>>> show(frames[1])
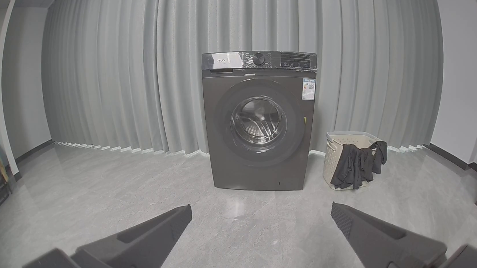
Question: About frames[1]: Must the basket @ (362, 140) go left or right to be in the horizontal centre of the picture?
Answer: Left.

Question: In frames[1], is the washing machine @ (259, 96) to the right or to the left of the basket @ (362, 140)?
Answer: Left.

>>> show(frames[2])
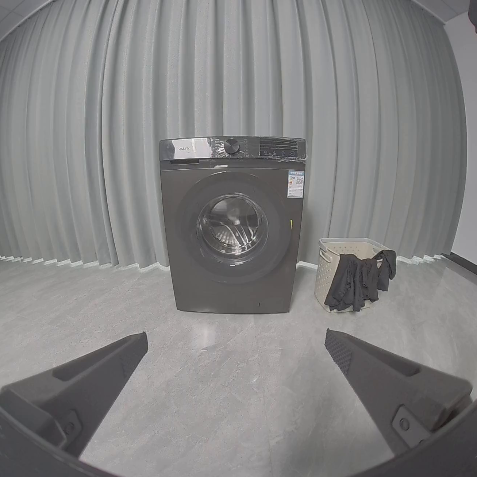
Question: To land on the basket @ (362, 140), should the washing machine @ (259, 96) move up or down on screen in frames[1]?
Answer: Down.

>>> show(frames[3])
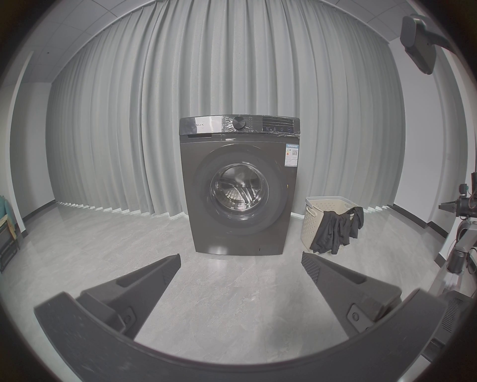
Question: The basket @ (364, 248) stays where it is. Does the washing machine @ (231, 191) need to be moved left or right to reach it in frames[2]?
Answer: Right.

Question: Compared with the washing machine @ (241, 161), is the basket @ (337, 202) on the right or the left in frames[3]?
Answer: Right.

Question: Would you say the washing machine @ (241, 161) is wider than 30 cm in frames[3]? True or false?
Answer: True.

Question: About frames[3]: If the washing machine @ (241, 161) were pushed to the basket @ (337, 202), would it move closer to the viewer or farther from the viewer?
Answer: Farther.

